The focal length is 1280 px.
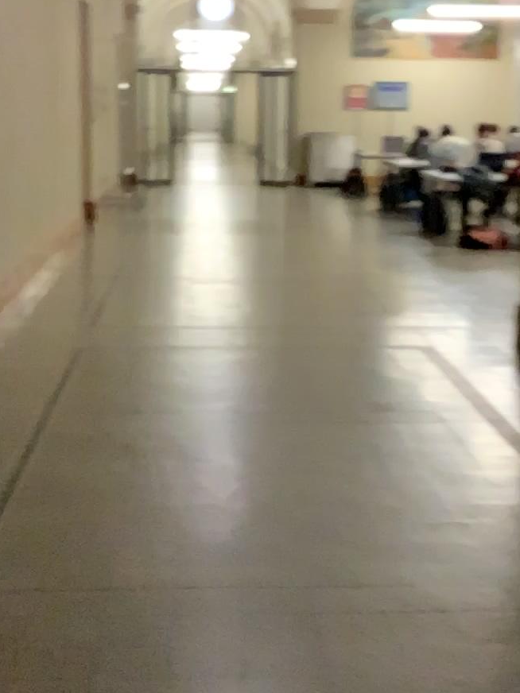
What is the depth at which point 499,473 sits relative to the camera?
489 centimetres

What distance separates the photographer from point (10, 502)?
4.53 meters

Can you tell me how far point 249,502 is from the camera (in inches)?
179

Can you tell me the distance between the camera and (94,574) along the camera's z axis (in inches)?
153

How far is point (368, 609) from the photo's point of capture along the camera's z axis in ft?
11.9

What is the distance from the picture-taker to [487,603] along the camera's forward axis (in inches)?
145

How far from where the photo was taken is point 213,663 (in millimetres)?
3295
